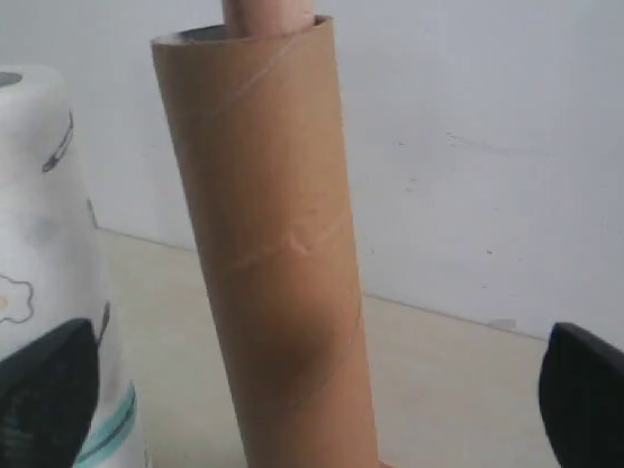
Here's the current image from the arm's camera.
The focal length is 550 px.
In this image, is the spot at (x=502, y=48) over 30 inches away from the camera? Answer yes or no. No.
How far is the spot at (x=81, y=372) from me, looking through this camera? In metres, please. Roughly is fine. The camera is 0.11 metres from the spot at (x=81, y=372).
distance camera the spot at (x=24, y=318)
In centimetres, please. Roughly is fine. Approximately 24 centimetres.
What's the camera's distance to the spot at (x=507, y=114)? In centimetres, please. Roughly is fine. Around 36 centimetres.
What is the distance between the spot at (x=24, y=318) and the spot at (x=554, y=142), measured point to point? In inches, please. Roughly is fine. 12 inches
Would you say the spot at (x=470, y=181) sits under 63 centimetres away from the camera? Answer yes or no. Yes.
